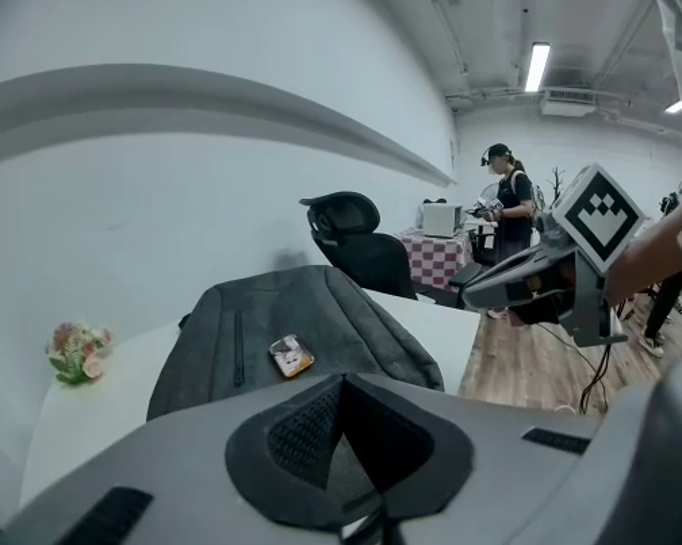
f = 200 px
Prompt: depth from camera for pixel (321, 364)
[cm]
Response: Close to 25 centimetres.

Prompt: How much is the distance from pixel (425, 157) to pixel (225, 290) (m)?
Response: roughly 2.35 metres

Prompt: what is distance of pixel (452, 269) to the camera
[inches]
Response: Estimated at 57 inches.

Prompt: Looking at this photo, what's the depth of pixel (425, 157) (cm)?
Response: Roughly 197 centimetres.

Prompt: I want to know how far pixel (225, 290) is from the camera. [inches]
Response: Roughly 15 inches from the viewpoint.

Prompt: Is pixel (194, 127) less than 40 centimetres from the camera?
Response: no

